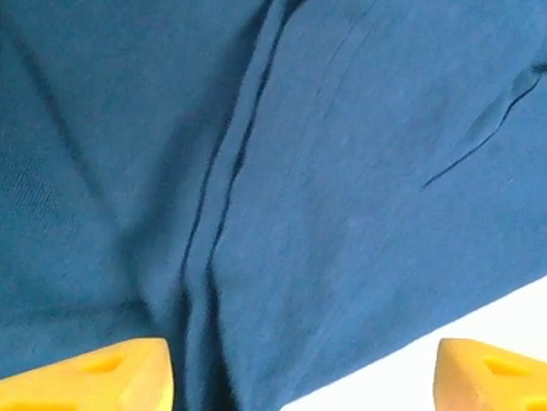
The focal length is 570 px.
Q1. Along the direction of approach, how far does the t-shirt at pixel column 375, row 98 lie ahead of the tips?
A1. 0.113 m

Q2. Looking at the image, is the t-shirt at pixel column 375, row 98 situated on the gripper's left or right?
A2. right

